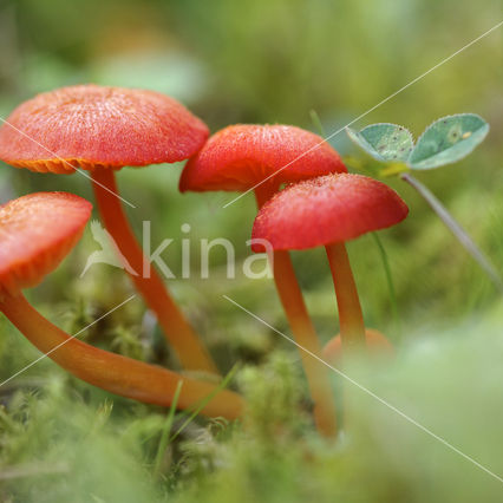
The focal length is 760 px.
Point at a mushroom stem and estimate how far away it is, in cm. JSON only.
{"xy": [302, 333], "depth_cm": 10.4}
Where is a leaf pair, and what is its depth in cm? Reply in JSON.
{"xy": [429, 144], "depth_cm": 9.8}
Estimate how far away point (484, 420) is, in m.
0.07
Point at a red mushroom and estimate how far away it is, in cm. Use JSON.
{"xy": [0, 285], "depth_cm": 8.9}
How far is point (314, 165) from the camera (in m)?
0.10
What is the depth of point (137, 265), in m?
0.11
